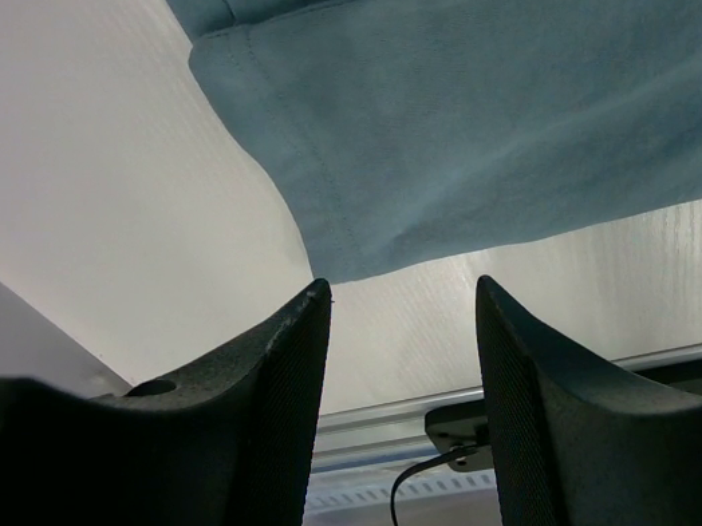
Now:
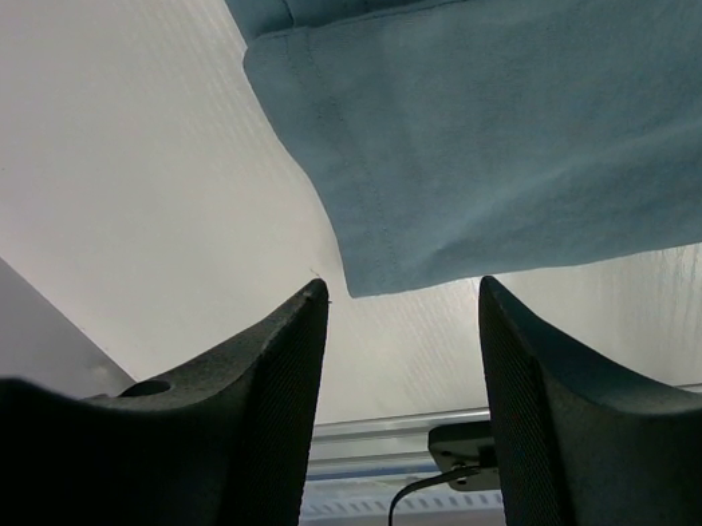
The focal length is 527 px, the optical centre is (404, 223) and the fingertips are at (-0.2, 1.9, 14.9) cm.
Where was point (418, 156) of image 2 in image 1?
[368, 144]
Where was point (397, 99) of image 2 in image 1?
[341, 89]
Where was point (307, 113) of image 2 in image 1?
[256, 108]
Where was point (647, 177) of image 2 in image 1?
[590, 151]
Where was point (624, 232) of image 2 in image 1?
[574, 206]
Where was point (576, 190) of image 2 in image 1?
[524, 168]
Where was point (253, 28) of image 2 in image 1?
[197, 28]
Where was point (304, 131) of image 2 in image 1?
[256, 126]
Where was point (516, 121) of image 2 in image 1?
[457, 104]
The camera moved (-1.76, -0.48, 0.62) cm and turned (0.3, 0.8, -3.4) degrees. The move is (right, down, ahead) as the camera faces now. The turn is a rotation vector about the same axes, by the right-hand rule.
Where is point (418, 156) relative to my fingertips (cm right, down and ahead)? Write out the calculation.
Same point in image 1: (368, 144)
Lens distortion: small
Without the rotation = (368, 144) rotated by (-0.3, -0.8, 3.4) degrees = (365, 145)
Shift in x = 365 - 418 = -53 px
Pixels from centre = 365 - 404 = -39 px
Depth = (focal length * move right - pixels from centre * move ahead) / shift = (527 * (-1.76) - (-39) * 0.62) / (-53) = (-927.52 - (-24.18)) / (-53) = -903.34 / (-53) = 17.0 cm
Right of the camera = (x - centre x) * depth / focal length = (418 - 404) * 17.0 / 527 = 0.5 cm
Down from the camera = (y - centre y) * depth / focal length = (156 - 223) * 17.0 / 527 = -2.2 cm
From the fingertips = (right, down, depth) - fingertips = (0.5, -2.2, 17.0) - (-0.2, 1.9, 14.9) = (0.7, -4.1, 2.1) cm
Between the fingers? no
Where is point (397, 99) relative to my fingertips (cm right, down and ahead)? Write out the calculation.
Same point in image 1: (341, 89)
Lens distortion: small
Without the rotation = (341, 89) rotated by (-0.3, -0.8, 3.4) degrees = (342, 88)
Shift in x = 342 - 397 = -55 px
Pixels from centre = 342 - 404 = -62 px
Depth = (focal length * move right - pixels from centre * move ahead) / shift = (527 * (-1.76) - (-62) * 0.62) / (-55) = (-927.52 - (-38.44)) / (-55) = -889.08 / (-55) = 16.2 cm
Right of the camera = (x - centre x) * depth / focal length = (397 - 404) * 16.2 / 527 = -0.2 cm
Down from the camera = (y - centre y) * depth / focal length = (99 - 223) * 16.2 / 527 = -3.8 cm
From the fingertips = (right, down, depth) - fingertips = (-0.2, -3.8, 16.2) - (-0.2, 1.9, 14.9) = (0.0, -5.7, 1.3) cm
Between the fingers? no
